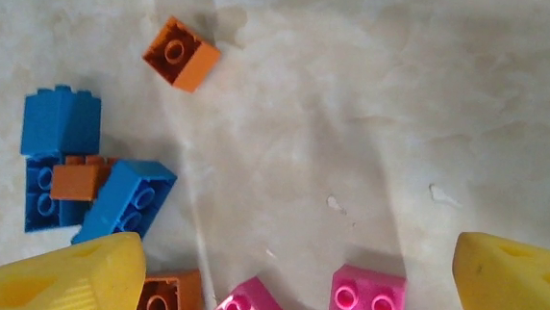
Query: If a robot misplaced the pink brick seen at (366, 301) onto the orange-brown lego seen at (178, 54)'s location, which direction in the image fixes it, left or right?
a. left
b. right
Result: b
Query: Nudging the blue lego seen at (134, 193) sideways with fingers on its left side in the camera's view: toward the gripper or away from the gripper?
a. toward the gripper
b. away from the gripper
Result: a
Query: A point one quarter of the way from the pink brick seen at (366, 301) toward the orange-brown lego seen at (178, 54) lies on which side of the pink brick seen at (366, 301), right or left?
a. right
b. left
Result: b
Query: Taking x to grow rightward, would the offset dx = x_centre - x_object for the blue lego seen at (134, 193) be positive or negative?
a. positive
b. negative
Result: a
